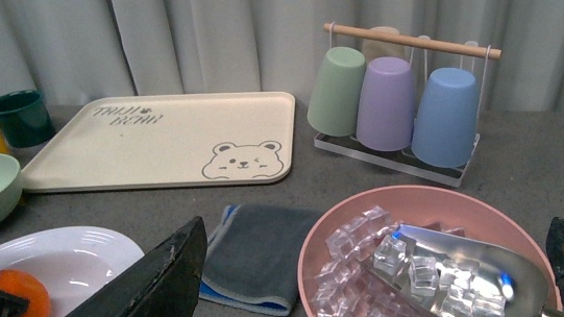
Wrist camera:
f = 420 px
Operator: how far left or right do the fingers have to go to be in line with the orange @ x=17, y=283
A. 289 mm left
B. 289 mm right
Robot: A.
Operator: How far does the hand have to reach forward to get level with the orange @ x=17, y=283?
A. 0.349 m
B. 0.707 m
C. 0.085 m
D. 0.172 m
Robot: D.
